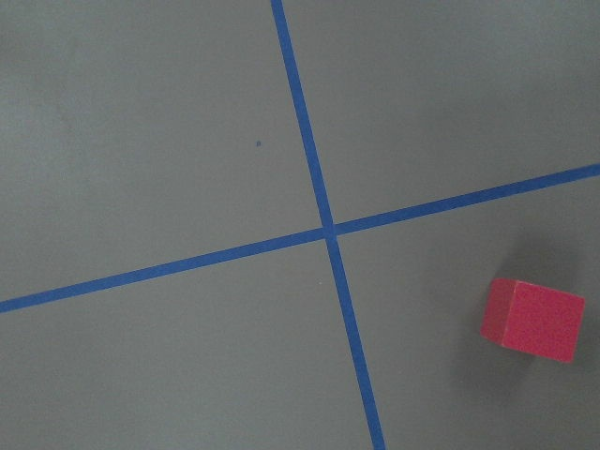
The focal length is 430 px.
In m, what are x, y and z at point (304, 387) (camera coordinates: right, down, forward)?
(0.004, 0.138, 0.372)

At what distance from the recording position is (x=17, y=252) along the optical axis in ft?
1.305

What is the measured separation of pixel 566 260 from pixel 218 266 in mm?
296

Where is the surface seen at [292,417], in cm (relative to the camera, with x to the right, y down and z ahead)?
(-0.7, 16.3, 37.1)

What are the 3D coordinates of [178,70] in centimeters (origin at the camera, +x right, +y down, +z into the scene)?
(-11.1, -14.3, 39.8)

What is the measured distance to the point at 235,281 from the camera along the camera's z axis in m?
0.382

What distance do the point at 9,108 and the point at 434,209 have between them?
40.2 centimetres

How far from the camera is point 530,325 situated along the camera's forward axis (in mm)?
316

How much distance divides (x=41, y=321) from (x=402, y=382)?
1.063ft

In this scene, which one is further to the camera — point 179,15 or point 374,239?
point 179,15

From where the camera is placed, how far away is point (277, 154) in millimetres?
386

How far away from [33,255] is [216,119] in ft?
0.683

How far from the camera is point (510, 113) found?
37.5cm

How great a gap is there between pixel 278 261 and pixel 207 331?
8.8 centimetres

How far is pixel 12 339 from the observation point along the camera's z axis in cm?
39.3

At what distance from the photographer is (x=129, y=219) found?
0.392 m

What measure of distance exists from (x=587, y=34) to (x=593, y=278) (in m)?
0.211

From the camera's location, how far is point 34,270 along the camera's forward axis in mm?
396

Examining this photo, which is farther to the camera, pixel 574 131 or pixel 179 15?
pixel 179 15

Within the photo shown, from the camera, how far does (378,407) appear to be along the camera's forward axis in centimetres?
36.7

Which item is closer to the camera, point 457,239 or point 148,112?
point 457,239
